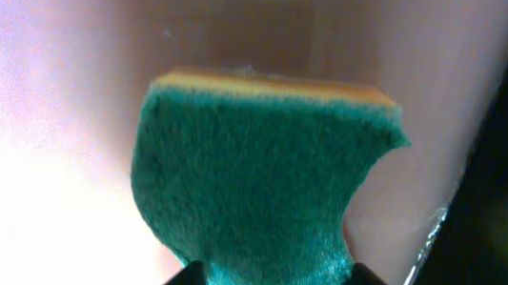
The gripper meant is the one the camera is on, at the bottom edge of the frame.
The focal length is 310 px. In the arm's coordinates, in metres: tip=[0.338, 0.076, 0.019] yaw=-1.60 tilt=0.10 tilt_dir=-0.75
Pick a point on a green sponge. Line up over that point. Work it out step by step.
Green sponge: at (258, 150)
Going straight down, the gripper lands at: (273, 276)
Offset right in the image ≈ -0.004 m
Offset up in the image ≈ 0.041 m
Image right, in the arm's axes = (cos(yaw), sin(yaw)) = (cos(-1.60), sin(-1.60)) = (-0.029, -1.000)
Image up, in the arm's axes = (-sin(yaw), cos(yaw)) = (1.000, -0.029)
Move = offset right × image right + offset up × image up = -0.004 × (-0.029, -1.000) + 0.041 × (1.000, -0.029) = (0.041, 0.003) m
New position = tip + move = (0.338, 0.076) + (0.041, 0.003) = (0.379, 0.079) m
Length of the move = √(0.041² + 0.003²) = 0.041 m
Already lined up (within 0.02 m)? 0.041 ≥ 0.02, so no
